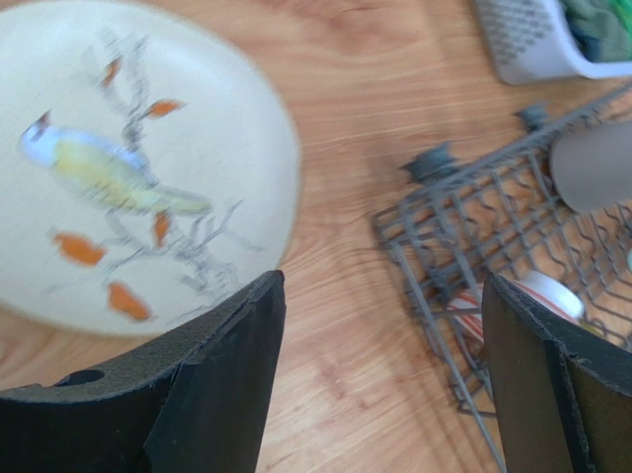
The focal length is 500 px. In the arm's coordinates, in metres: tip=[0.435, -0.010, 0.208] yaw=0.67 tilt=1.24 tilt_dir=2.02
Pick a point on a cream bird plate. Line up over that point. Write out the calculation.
Cream bird plate: pixel (102, 175)
Spot straight below the gripper: (213, 334)
Gap right in the picture: about -0.076 m
Gap up in the picture: about 0.084 m
Picture right, in the arm's axes = (cos(yaw), sin(yaw)) = (cos(0.67), sin(0.67)) = (0.784, 0.621)
Picture up, in the arm's axes = (-sin(yaw), cos(yaw)) = (-0.621, 0.784)
Move = gap right * picture right + gap up * picture up = -0.076 * (0.784, 0.621) + 0.084 * (-0.621, 0.784) = (-0.112, 0.019) m
New position = tip + move = (0.435, -0.010) + (-0.112, 0.019) = (0.323, 0.009) m
Length of the move = sqrt((-0.112)^2 + 0.019^2) = 0.114 m
Lined up before moving (within 0.02 m)? 0.114 >= 0.02, so no
